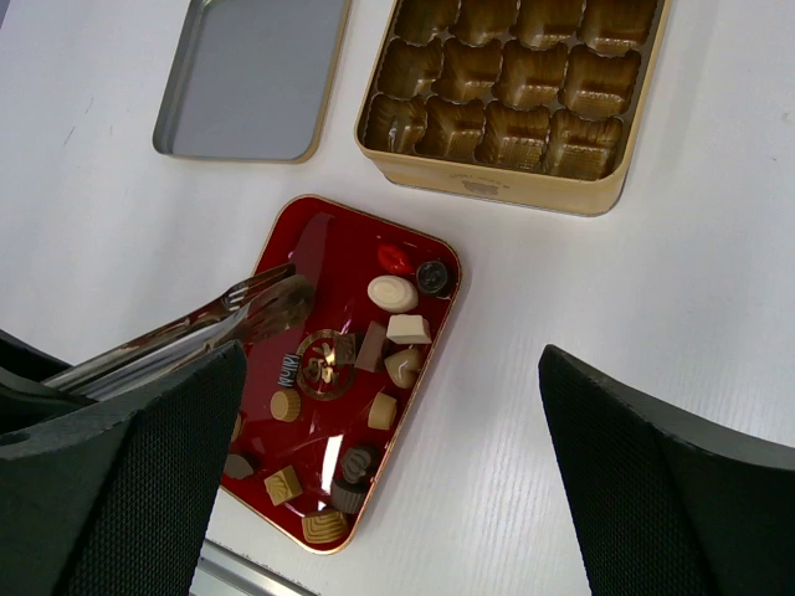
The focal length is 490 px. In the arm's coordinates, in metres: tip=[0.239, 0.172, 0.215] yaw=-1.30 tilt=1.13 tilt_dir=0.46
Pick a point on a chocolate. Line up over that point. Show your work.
Chocolate: at (349, 497)
Spot straight below the gripper: (502, 383)
Offset right in the picture ≈ -0.106 m
Offset up in the picture ≈ -0.078 m
Picture right, in the arm's axes = (cos(yaw), sin(yaw)) = (cos(-1.30), sin(-1.30)) = (0.267, -0.964)
Picture up, in the arm's axes = (-sin(yaw), cos(yaw)) = (0.964, 0.267)
Move = offset right × picture right + offset up × picture up = -0.106 × (0.267, -0.964) + (-0.078) × (0.964, 0.267) = (-0.103, 0.081) m
New position = tip + move = (0.239, 0.172) + (-0.103, 0.081) = (0.136, 0.253) m
Distance to move = √((-0.103)² + 0.081²) = 0.131 m
Lined up to begin with (within 0.02 m)? 0.131 ≥ 0.02, so no
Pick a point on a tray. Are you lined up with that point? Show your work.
Tray: at (332, 241)
Spot straight below the gripper: (502, 383)
Offset right in the picture ≈ -0.132 m
Offset up in the picture ≈ 0.115 m
Picture right, in the arm's axes = (cos(yaw), sin(yaw)) = (cos(-1.30), sin(-1.30)) = (0.267, -0.964)
Picture up, in the arm's axes = (-sin(yaw), cos(yaw)) = (0.964, 0.267)
Move = offset right × picture right + offset up × picture up = -0.132 × (0.267, -0.964) + 0.115 × (0.964, 0.267) = (0.076, 0.158) m
New position = tip + move = (0.239, 0.172) + (0.076, 0.158) = (0.315, 0.330) m
Distance to move = √(0.076² + 0.158²) = 0.175 m
Lined up (within 0.02 m)? 0.175 ≥ 0.02, so no
